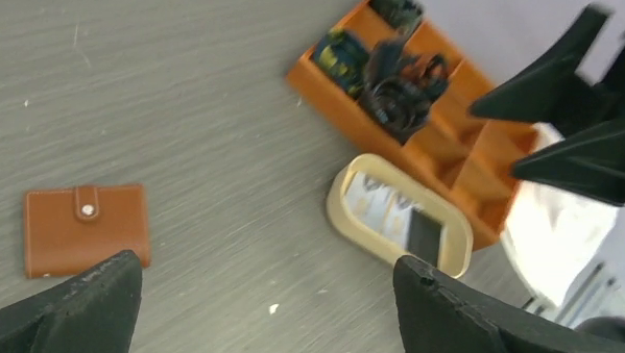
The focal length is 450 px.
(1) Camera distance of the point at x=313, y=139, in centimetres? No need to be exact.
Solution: 58 cm, roughly.
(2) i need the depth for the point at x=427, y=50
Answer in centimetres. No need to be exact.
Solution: The depth is 74 cm.
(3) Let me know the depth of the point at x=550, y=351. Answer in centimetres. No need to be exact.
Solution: I'd say 7 cm.
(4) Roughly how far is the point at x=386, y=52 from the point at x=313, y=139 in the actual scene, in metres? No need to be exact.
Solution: ~0.14 m
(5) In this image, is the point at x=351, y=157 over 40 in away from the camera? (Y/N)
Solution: N
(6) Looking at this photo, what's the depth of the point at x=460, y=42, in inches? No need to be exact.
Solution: About 32 in from the camera.
